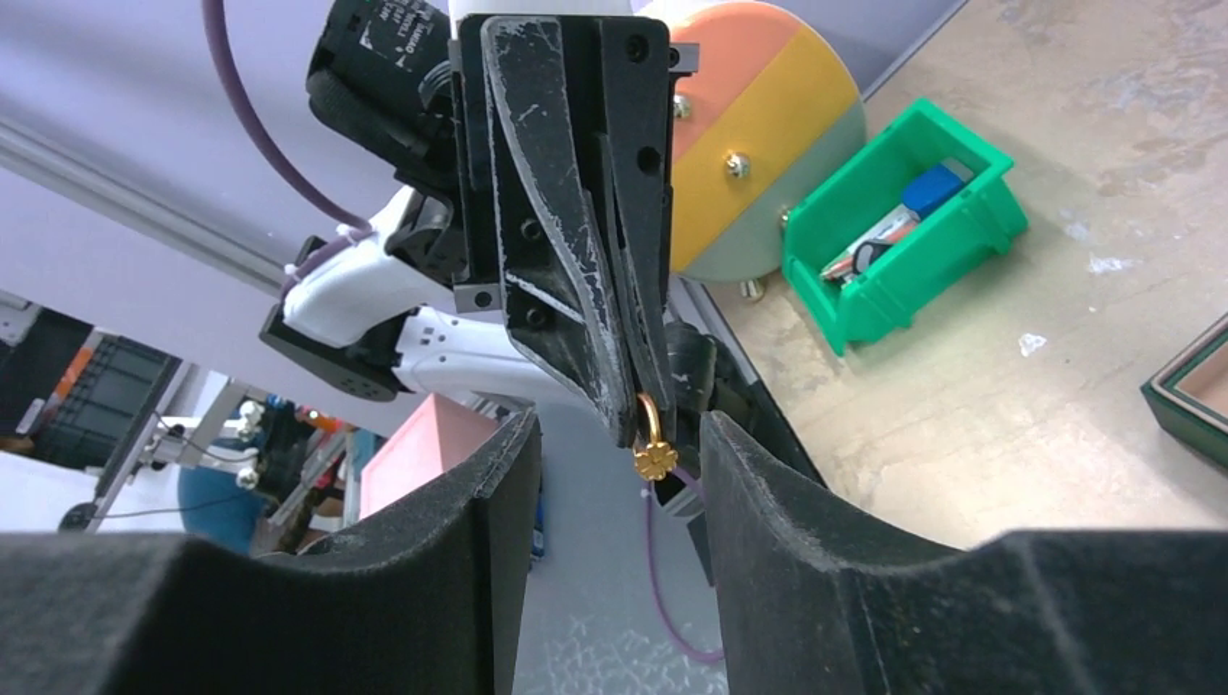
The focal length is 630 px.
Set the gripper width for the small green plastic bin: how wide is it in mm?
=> That'd be about 177 millimeters.
